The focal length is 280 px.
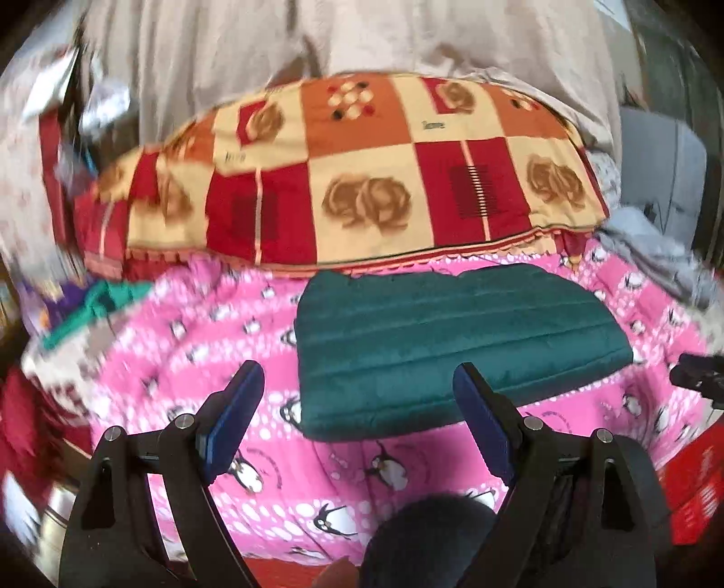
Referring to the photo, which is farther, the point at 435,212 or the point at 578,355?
the point at 435,212

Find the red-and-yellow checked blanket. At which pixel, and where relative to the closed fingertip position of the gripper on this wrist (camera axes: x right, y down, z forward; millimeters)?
[362, 180], offset (9, -308, 479)

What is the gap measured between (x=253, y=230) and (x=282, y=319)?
0.253 metres

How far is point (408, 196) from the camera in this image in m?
0.605

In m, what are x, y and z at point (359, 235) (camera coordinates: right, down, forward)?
(0.001, -0.142, 0.617)

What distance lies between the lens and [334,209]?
616 millimetres

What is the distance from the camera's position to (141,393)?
1.070 ft

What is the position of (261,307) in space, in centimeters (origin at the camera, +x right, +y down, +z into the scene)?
(-19.6, 1.8, 54.0)

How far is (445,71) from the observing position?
27.02 inches

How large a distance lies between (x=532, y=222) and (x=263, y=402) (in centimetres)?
69.7

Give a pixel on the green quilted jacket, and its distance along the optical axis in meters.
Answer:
(452,348), 0.293 meters

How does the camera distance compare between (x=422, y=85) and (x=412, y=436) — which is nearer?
(x=412, y=436)

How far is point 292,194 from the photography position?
2.030 feet

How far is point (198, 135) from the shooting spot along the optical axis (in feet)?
1.924

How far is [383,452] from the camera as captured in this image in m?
0.271

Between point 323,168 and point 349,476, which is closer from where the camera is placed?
point 349,476

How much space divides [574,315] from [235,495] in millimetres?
483

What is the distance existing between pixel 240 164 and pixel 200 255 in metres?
0.263

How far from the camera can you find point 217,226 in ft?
1.839
